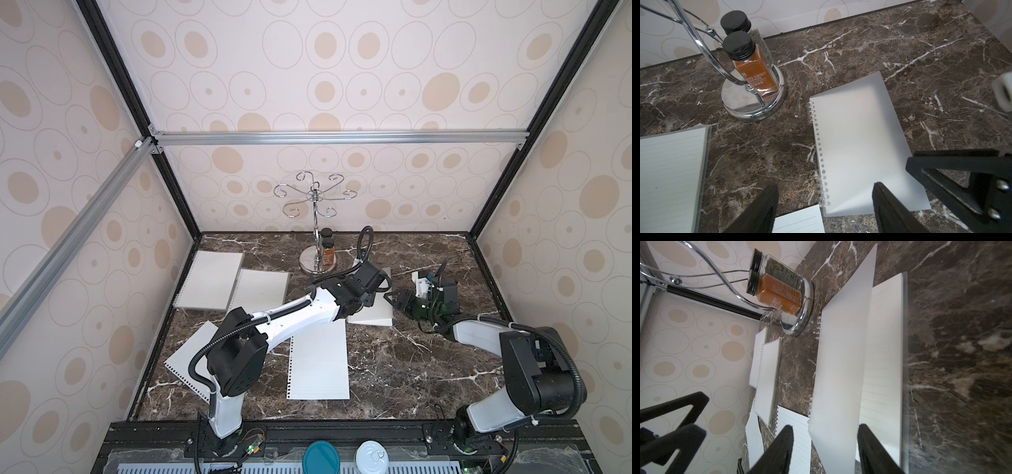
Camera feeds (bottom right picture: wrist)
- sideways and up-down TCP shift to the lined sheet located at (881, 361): 67 mm right, then 12 mm up
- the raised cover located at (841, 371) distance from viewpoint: 201 mm
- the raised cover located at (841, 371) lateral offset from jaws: 24 mm right
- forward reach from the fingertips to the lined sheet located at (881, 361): 76 mm
